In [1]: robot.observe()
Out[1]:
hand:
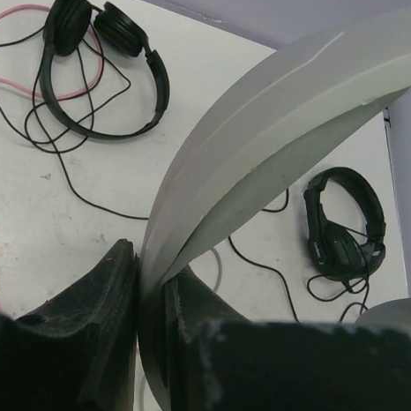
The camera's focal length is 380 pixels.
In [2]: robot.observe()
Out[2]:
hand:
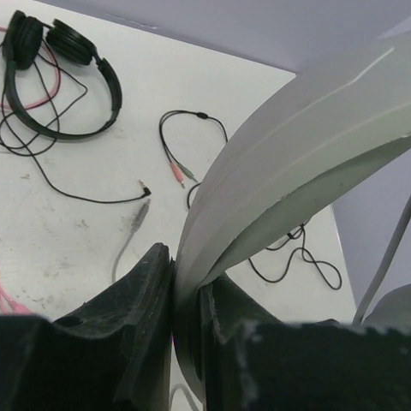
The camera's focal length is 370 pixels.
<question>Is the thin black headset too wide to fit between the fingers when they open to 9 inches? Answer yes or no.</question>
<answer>no</answer>
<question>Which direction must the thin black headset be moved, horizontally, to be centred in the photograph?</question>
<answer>right</answer>
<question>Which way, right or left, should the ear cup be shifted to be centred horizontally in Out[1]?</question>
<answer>right</answer>
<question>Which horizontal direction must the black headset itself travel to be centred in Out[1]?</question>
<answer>right</answer>
